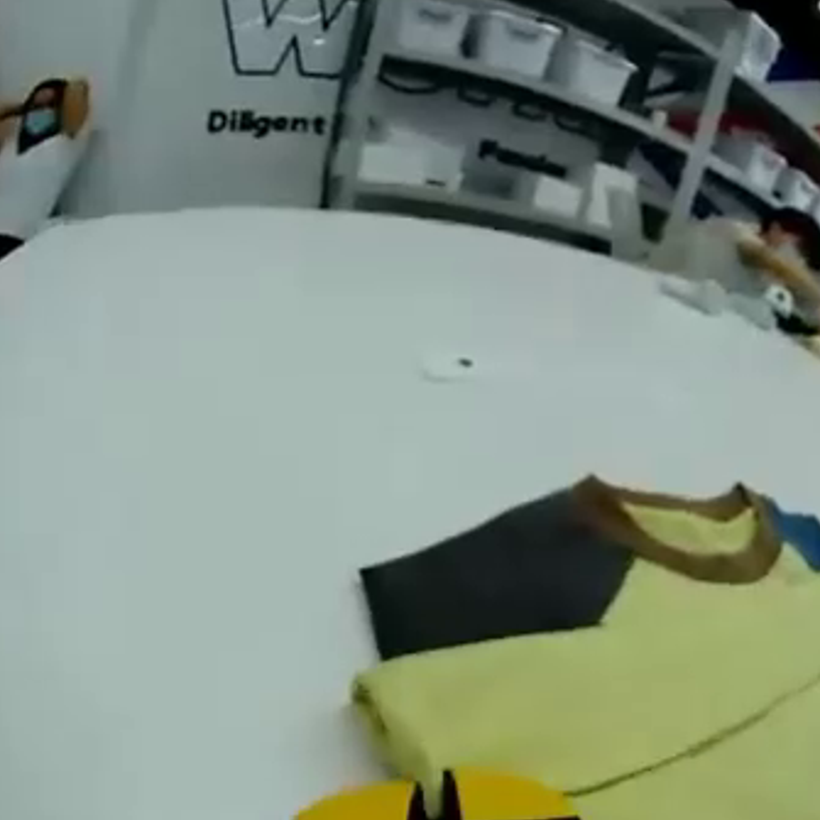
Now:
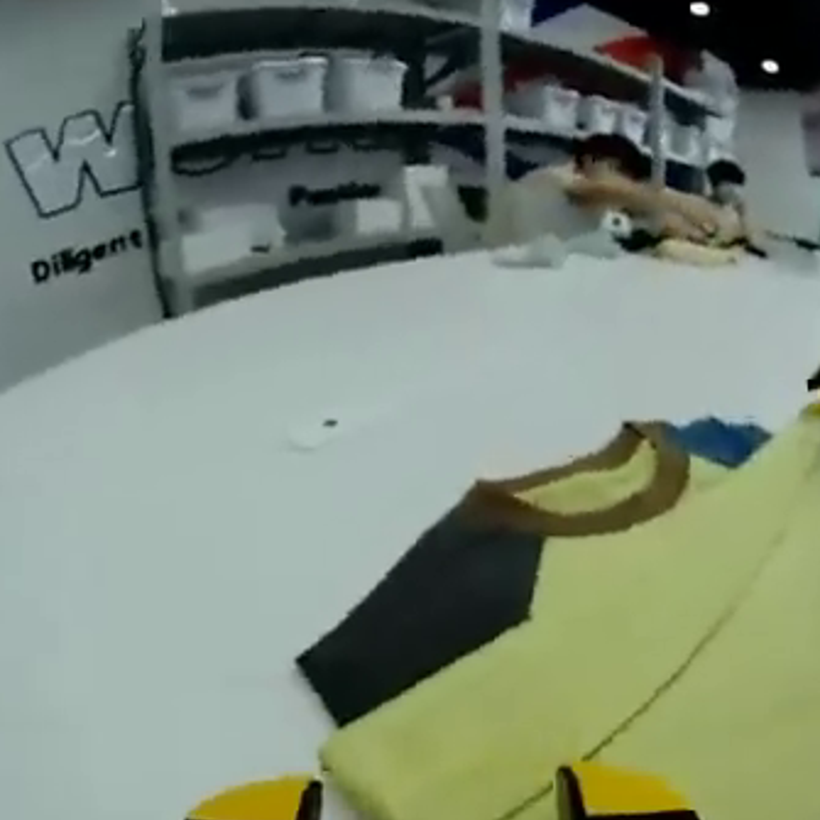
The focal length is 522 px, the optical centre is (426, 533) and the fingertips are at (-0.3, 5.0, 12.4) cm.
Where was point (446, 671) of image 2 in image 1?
[507, 643]
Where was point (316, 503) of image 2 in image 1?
[429, 431]
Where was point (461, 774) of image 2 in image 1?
[487, 753]
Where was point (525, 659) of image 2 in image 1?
[584, 663]
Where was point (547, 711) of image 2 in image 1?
[587, 722]
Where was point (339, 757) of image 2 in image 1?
[379, 688]
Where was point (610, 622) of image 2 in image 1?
[670, 664]
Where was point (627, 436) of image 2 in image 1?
[736, 498]
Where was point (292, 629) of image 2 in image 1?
[365, 541]
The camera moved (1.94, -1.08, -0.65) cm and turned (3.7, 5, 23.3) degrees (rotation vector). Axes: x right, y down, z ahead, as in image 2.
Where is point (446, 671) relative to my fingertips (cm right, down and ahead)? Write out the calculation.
In image 1: (507, 643)
Lens distortion: small
Without the rotation = (507, 643) rotated by (-3.7, -5, -23.3) degrees = (506, 644)
Disparity in x = 506 - 446 = 60 px
Pixels from centre = 506 - 426 = 80 px
Depth = (focal length × move right - pixels from centre × move ahead) / disparity = (522 × 1.94 - 80 × (-0.65)) / 60 = (1012.68 - (-52)) / 60 = 1064.68 / 60 = 17.7 cm
Right of the camera = (x - centre x) × depth / focal length = (446 - 426) × 17.7 / 522 = 0.7 cm
Down from the camera = (y - centre y) × depth / focal length = (671 - 533) × 17.7 / 522 = 4.7 cm
Offset = (right, down, depth) - fingertips = (0.7, 4.7, 17.7) - (-0.3, 5.0, 12.4) = (1.0, -0.3, 5.3) cm
Between the fingers? no
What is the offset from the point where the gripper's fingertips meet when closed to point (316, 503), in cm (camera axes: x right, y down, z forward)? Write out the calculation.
In image 1: (429, 431)
Lens distortion: small
Without the rotation = (429, 431) rotated by (-3.7, -5, -23.3) degrees = (351, 480)
Disparity in x = 351 - 316 = 35 px
Pixels from centre = 351 - 426 = -75 px
Depth = (focal length × move right - pixels from centre × move ahead) / disparity = (522 × 1.94 - (-75) × (-0.65)) / 35 = (1012.68 - 48.75) / 35 = 963.93 / 35 = 27.5 cm
Right of the camera = (x - centre x) × depth / focal length = (316 - 426) × 27.5 / 522 = -5.8 cm
Down from the camera = (y - centre y) × depth / focal length = (503 - 533) × 27.5 / 522 = -1.6 cm
Offset = (right, down, depth) - fingertips = (-5.8, -1.6, 27.5) - (-0.3, 5.0, 12.4) = (-5.5, -6.6, 15.1) cm
Between the fingers? no
